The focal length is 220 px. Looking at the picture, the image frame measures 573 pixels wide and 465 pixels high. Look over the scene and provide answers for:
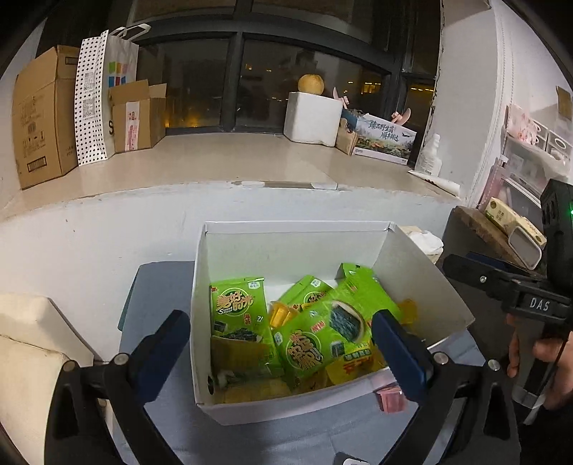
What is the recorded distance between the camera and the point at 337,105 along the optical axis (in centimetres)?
61.7

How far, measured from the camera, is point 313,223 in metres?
0.29

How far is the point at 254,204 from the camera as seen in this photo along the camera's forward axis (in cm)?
37.0

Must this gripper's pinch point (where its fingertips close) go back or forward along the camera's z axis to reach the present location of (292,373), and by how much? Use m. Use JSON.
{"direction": "forward", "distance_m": 0.081}

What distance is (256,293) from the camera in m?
0.29

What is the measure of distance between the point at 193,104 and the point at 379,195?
2.389ft

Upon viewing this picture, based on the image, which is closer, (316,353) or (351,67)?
(316,353)

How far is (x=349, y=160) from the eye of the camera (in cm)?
59.3

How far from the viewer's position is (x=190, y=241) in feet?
1.21

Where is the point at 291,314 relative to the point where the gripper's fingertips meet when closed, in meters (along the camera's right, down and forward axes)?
(0.011, 0.050, 0.136)

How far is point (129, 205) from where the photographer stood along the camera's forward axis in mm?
298

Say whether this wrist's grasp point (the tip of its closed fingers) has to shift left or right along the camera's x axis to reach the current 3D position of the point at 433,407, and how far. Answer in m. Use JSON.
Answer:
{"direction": "right", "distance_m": 0.046}

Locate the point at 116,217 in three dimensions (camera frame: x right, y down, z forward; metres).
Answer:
(-0.286, -0.052, 0.300)

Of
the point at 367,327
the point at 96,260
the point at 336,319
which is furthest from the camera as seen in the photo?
the point at 96,260

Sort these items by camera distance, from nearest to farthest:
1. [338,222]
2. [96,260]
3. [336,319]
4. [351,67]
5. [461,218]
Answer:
1. [336,319]
2. [338,222]
3. [96,260]
4. [461,218]
5. [351,67]

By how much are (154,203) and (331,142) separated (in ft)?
2.05

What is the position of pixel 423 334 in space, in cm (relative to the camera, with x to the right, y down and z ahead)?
(20.0, 12.3, 24.8)

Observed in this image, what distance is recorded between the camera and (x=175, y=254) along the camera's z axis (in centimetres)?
37.6

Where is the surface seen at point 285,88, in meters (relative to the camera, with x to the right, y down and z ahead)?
(0.014, -0.629, 0.706)

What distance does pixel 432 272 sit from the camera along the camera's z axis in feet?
0.81

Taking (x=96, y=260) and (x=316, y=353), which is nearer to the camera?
(x=316, y=353)

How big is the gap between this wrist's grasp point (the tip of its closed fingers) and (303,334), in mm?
114

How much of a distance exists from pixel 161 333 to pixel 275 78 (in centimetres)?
91.2

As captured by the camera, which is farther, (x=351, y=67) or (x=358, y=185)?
(x=351, y=67)

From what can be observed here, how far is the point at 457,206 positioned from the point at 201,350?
75.3 centimetres

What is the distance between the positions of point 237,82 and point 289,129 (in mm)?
276

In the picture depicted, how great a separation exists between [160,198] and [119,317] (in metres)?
0.37
